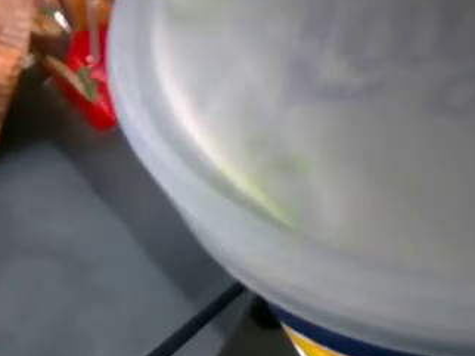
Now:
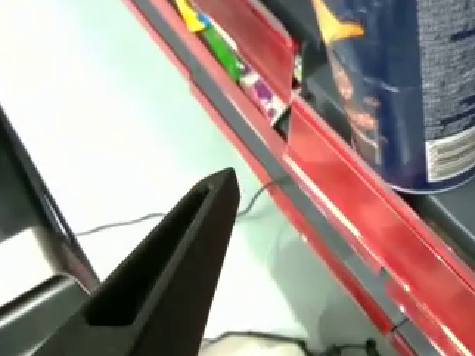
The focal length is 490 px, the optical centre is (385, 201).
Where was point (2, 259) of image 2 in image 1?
out of view
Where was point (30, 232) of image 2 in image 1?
out of view
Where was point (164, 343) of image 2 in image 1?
on the gripper
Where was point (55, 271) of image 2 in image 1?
out of view
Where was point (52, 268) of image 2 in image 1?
out of view
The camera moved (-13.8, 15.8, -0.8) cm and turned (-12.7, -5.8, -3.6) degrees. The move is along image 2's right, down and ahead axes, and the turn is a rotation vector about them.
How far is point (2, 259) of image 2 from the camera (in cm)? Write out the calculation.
In image 1: out of view, so can't triangulate
Estimated depth ≈ 37.2 cm
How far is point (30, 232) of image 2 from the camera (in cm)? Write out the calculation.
In image 1: out of view, so can't triangulate
Estimated depth ≈ 38.1 cm
